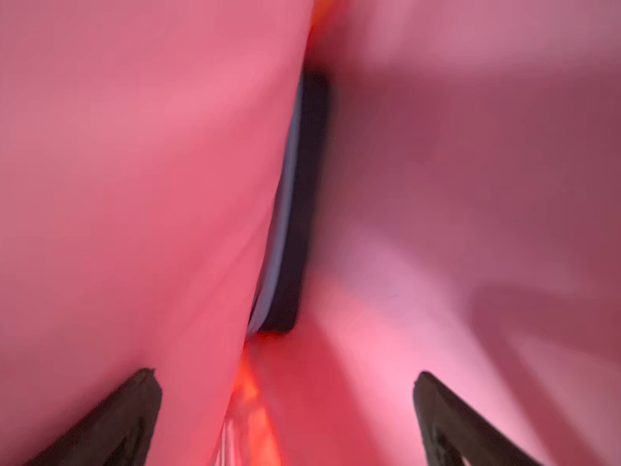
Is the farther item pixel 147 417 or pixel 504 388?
pixel 504 388

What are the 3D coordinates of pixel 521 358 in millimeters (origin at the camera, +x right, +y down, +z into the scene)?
(77, 43, 104)

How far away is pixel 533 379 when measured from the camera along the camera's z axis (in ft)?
0.335

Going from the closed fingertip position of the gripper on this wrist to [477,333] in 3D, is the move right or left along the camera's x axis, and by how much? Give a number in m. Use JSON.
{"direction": "right", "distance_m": 0.078}

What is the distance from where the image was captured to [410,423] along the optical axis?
135 millimetres

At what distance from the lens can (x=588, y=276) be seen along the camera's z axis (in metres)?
0.092

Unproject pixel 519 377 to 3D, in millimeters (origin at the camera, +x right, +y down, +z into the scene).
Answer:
(77, 50, 105)

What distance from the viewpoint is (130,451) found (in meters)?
0.075

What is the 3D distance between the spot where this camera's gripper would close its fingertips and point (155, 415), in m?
0.046

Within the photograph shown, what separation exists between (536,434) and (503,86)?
0.390 feet

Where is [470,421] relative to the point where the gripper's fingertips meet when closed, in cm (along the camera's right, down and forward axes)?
(5.1, -0.5, -2.2)

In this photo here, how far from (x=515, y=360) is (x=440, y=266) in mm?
40

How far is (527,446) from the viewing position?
0.104 m

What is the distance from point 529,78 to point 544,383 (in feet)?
0.327

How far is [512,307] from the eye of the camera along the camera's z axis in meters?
0.106

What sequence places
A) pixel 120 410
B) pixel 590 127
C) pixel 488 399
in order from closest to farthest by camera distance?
pixel 120 410
pixel 590 127
pixel 488 399

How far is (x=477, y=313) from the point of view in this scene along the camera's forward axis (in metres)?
0.115

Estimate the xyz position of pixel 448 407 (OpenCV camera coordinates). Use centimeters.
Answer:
(3.9, 4.6, 7.8)

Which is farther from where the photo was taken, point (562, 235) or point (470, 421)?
point (562, 235)

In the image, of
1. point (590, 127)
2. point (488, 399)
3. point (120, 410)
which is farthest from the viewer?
point (488, 399)

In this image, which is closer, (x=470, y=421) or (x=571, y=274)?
(x=470, y=421)

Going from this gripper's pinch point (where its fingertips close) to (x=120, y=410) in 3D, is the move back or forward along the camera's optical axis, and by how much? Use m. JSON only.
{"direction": "back", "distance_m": 0.024}

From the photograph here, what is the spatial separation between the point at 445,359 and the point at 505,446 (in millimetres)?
61

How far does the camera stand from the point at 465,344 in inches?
4.64

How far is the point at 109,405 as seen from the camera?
0.228 ft

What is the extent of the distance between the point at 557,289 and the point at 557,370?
2.6cm
